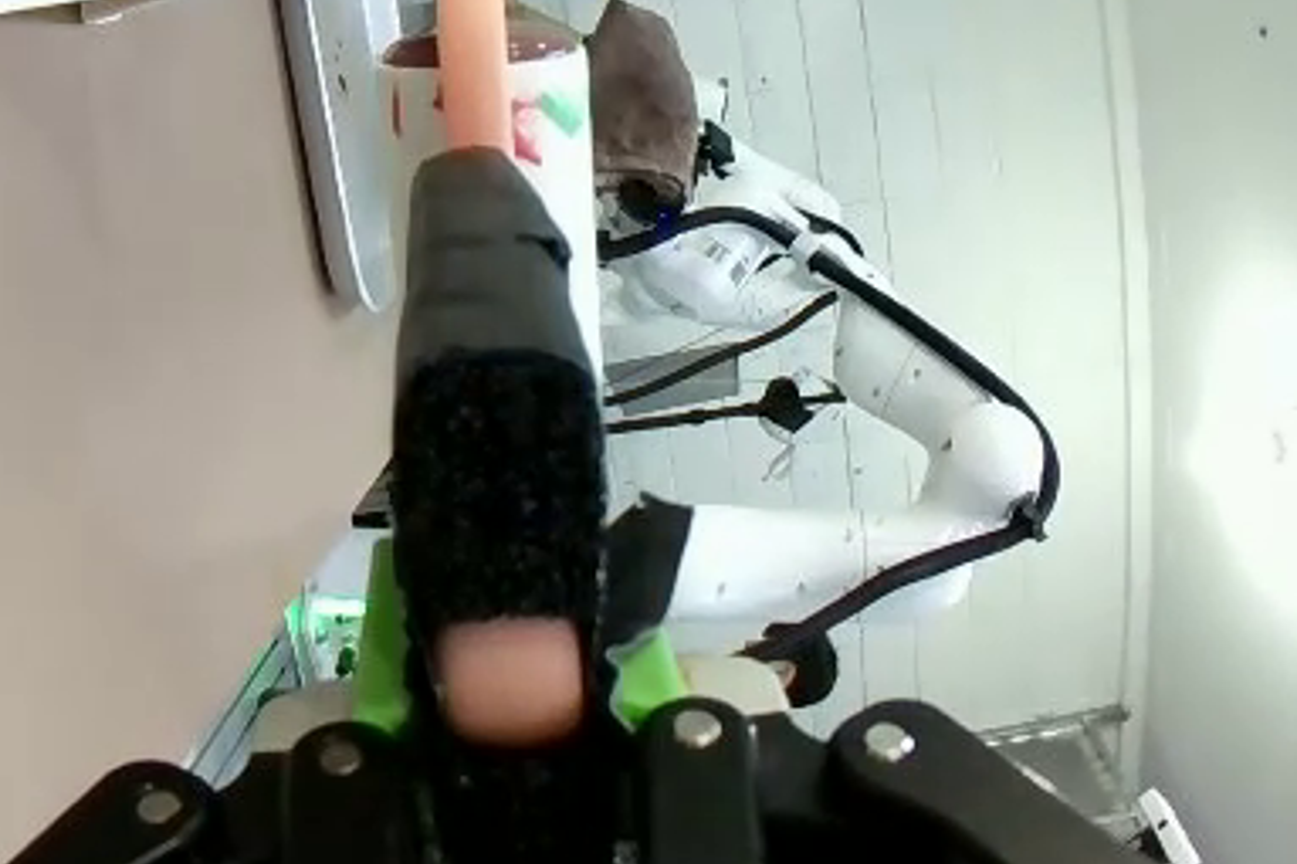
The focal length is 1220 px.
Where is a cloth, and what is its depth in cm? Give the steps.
Position in the image: (645, 123)
Edge pixels: (639, 7), (649, 186)
Apparent size = sqrt((649 - 639)^2 + (186 - 7)^2) = 179 px
Actual size ≈ 16.4 cm
Distance from the camera = focal length * actual size / apparent size = 1220 * 16.4 / 179 = 111.8 cm
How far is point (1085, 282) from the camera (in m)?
4.086
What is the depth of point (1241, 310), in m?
3.158
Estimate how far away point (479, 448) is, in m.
0.107
